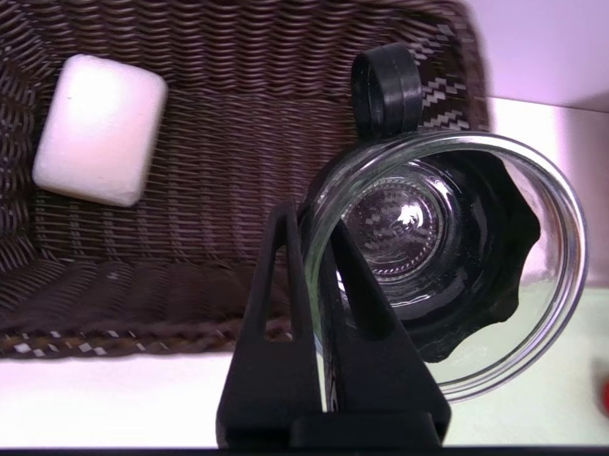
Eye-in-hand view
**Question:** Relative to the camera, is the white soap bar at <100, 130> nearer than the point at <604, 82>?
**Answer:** yep

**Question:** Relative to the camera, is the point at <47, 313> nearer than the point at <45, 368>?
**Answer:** yep

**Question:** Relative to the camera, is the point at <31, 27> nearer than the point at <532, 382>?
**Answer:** yep

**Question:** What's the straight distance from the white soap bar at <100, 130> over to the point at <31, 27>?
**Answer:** 7.1 centimeters

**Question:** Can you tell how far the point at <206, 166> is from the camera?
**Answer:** 28.3 centimeters

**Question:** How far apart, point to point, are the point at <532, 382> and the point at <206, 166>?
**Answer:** 31.0 centimeters

